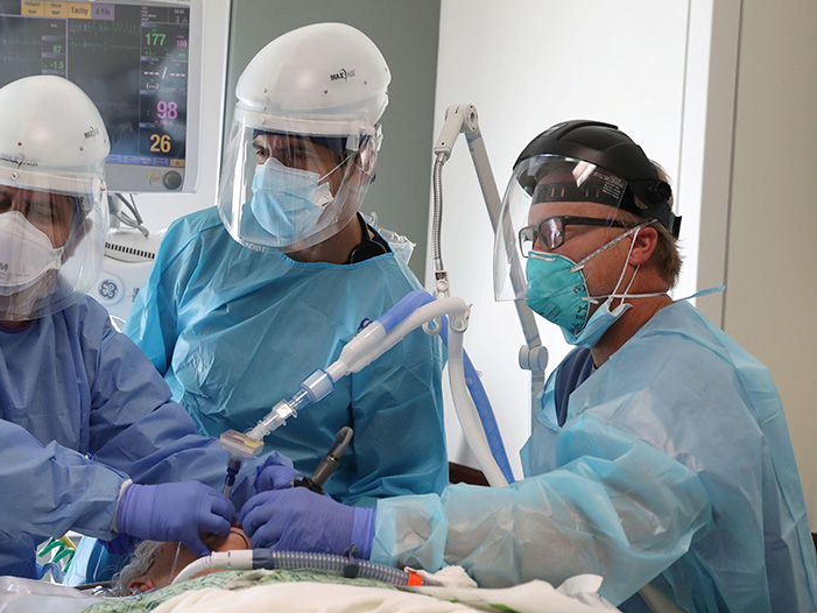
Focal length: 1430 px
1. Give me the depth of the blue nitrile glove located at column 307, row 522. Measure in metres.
Approximately 2.123 m.
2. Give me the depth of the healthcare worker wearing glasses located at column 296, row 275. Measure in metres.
Approximately 2.736 m.
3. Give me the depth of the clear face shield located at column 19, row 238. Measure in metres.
Approximately 2.302 m.
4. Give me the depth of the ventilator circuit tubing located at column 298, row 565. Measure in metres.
Approximately 2.021 m.
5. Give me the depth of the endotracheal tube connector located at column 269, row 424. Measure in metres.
Approximately 2.430 m.
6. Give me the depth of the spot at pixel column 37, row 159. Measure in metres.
Approximately 2.327 m.
